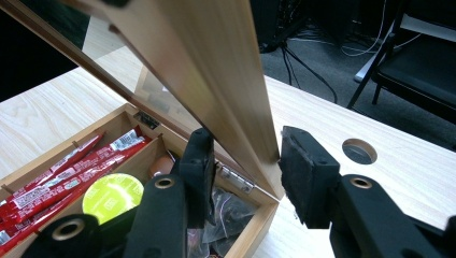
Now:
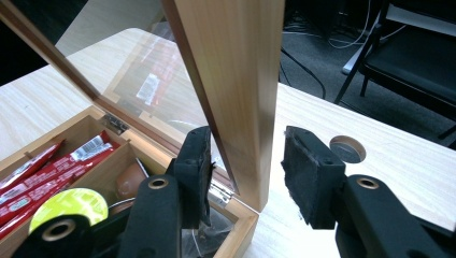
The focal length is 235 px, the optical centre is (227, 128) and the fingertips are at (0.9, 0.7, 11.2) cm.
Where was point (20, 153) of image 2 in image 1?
[69, 141]
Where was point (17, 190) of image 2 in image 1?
[68, 173]
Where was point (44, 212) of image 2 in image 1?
[93, 191]
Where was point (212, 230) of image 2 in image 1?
[236, 215]
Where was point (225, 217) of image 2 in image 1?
[248, 204]
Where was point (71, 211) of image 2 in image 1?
[114, 193]
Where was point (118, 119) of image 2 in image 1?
[150, 116]
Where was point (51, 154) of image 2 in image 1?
[94, 143]
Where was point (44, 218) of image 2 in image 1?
[93, 197]
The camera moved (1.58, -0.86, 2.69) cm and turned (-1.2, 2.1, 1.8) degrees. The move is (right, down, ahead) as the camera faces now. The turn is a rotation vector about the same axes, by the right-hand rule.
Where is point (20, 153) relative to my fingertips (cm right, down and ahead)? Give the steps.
Match in image 1: (69, 141)
Lens distortion: small
Without the rotation = (69, 141) rotated by (1.2, -2.1, -1.8) degrees = (57, 142)
Shift in x = 57 − 20 = 37 px
Pixels from centre = 57 − 227 = -170 px
Depth = (focal length × move right − pixels from centre × move ahead) ÷ shift = (235 × 1.58 − (-170) × 2.69) ÷ 37 = (371.3 − (-457.3)) ÷ 37 = 828.6 ÷ 37 = 22.4 cm
Right of the camera ≈ -19.9 cm
Down from the camera ≈ 2.4 cm
From the fingertips = (right, down, depth) − fingertips = (-19.9, 2.4, 22.4) − (0.9, 0.7, 11.2) = (-20.8, 1.7, 11.2) cm
If I closed now, would that point be between the fingertips? no
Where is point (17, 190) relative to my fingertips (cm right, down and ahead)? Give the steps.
Match in image 1: (68, 173)
Lens distortion: small
Without the rotation = (68, 173) rotated by (1.2, -2.1, -1.8) degrees = (57, 174)
Shift in x = 57 − 17 = 40 px
Pixels from centre = 57 − 227 = -170 px
Depth = (focal length × move right − pixels from centre × move ahead) ÷ shift = (235 × 1.58 − (-170) × 2.69) ÷ 40 = (371.3 − (-457.3)) ÷ 40 = 828.6 ÷ 40 = 20.7 cm
Right of the camera ≈ -18.7 cm
Down from the camera ≈ 5.5 cm
From the fingertips = (right, down, depth) − fingertips = (-18.7, 5.5, 20.7) − (0.9, 0.7, 11.2) = (-19.6, 4.8, 9.5) cm
If I closed now, would that point be between the fingertips? no
